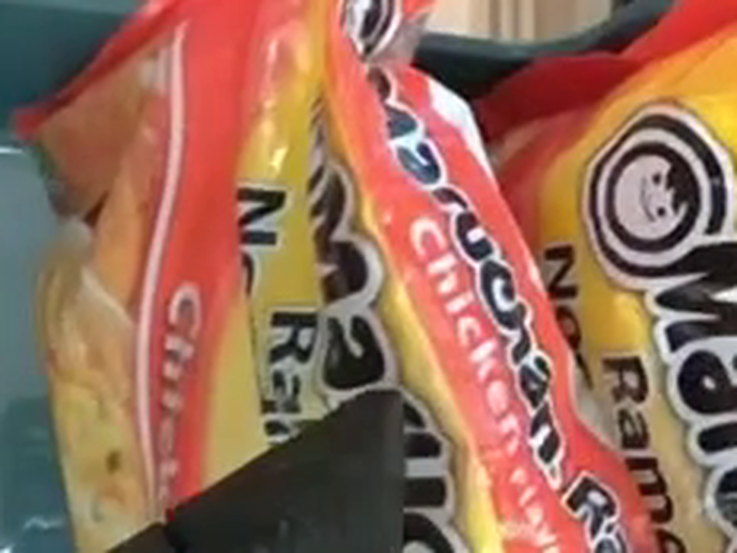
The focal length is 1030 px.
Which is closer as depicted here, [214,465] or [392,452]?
[392,452]

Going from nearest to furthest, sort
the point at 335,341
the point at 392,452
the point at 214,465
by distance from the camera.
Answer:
the point at 392,452 → the point at 335,341 → the point at 214,465

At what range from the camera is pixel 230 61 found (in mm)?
145

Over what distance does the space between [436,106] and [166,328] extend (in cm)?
5.4

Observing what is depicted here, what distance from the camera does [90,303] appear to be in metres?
0.162

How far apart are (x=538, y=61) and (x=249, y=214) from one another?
0.051 m

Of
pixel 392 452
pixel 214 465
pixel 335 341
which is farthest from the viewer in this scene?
pixel 214 465

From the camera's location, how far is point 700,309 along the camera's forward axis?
0.125 metres

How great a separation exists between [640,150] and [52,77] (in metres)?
0.113

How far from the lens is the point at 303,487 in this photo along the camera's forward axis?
0.081 meters

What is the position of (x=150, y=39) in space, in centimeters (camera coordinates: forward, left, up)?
(15.8, 3.1, 3.5)

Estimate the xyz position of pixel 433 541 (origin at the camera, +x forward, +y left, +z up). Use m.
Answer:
(0.116, -0.008, -0.030)

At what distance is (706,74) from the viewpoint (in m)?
0.124

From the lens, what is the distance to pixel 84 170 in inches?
6.78

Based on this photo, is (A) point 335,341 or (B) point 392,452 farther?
(A) point 335,341

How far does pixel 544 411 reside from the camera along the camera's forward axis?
0.120m

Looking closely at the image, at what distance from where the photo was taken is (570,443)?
0.403 ft

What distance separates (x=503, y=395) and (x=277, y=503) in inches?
1.73

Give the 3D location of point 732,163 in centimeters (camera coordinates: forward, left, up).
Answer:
(12.1, -4.5, 1.4)

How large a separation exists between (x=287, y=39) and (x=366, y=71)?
0.054 feet

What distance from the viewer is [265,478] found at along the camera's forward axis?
8.3 centimetres

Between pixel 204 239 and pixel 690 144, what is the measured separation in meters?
0.067
